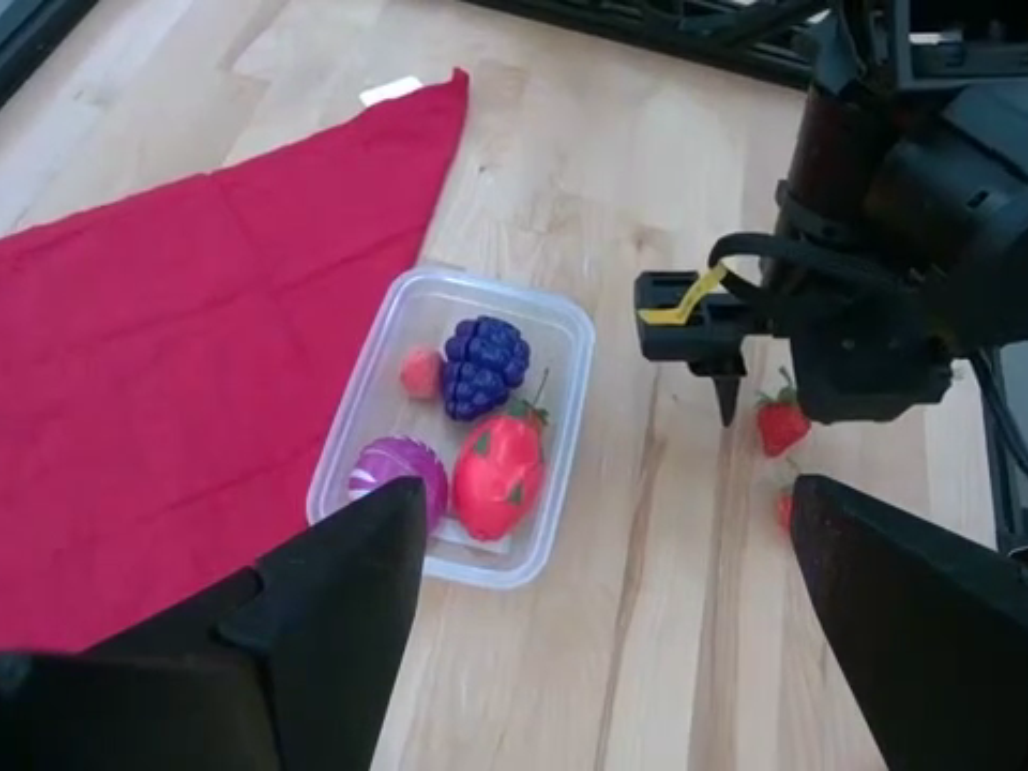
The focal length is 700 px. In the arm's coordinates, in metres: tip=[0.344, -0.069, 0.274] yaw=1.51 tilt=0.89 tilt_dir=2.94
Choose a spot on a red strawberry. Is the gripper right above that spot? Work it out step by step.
Red strawberry: at (782, 420)
Going straight down, the gripper lands at: (478, 707)
Offset right in the image ~ 0.175 m
Offset up in the image ~ 0.161 m
Image right, in the arm's axes = (cos(yaw), sin(yaw)) = (cos(1.51), sin(1.51)) = (0.061, 0.998)
Image up, in the arm's axes = (-sin(yaw), cos(yaw)) = (-0.998, 0.061)
Move = offset right * image right + offset up * image up = 0.175 * (0.061, 0.998) + 0.161 * (-0.998, 0.061) = (-0.150, 0.184) m
New position = tip + move = (0.344, -0.069) + (-0.150, 0.184) = (0.194, 0.115) m
Distance to move = sqrt((-0.150)**2 + 0.184**2) = 0.237 m
Lined up (within 0.02 m)? 0.237 >= 0.02, so no
